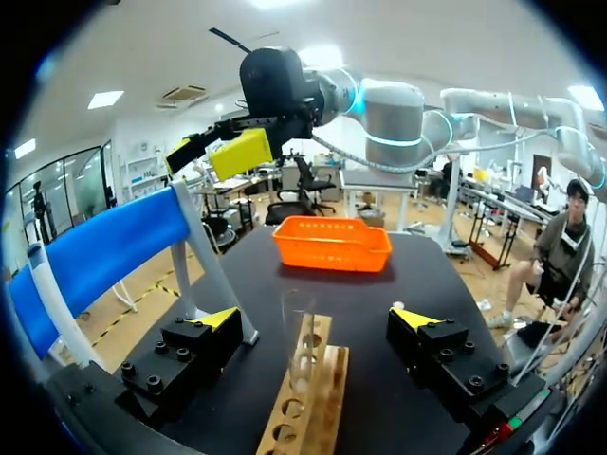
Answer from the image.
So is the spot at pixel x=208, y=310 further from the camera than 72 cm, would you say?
no

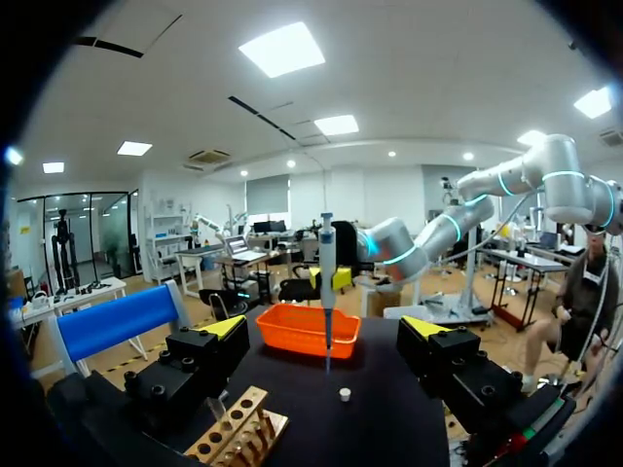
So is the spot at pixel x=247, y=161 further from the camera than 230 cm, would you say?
yes

